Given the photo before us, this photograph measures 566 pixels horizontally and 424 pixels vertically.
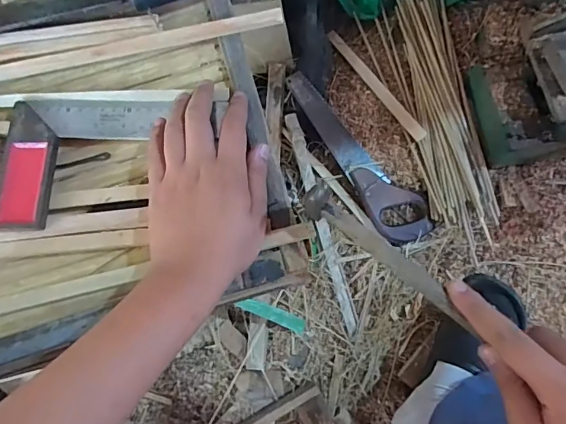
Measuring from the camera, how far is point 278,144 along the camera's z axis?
0.781m

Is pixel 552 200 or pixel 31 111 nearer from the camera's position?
pixel 31 111

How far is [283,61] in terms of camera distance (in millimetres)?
788

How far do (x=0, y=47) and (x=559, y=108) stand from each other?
68.9cm

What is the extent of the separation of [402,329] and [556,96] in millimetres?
421

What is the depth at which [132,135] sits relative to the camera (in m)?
0.408

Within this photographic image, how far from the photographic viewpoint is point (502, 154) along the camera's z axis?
708mm

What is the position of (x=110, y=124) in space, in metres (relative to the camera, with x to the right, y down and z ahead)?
(-0.157, -0.080, 0.405)

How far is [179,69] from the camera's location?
42.6 centimetres

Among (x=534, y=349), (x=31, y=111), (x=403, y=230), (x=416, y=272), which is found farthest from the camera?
(x=403, y=230)

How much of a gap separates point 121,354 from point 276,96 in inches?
22.80

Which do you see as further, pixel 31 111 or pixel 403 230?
pixel 403 230

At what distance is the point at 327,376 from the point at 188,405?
22.6 cm

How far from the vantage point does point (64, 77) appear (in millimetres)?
425

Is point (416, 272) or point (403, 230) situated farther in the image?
point (403, 230)

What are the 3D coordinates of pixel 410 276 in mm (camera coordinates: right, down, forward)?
(94, 47, 335)

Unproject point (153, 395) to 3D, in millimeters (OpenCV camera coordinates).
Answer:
(-204, 288, 722)

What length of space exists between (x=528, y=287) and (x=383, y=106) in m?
0.388

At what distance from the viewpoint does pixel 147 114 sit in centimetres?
40.9

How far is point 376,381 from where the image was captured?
0.732 meters

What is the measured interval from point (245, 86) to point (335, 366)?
1.659 feet

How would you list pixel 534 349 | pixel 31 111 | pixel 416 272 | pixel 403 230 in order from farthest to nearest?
pixel 403 230 → pixel 31 111 → pixel 416 272 → pixel 534 349

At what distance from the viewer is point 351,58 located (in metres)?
0.808
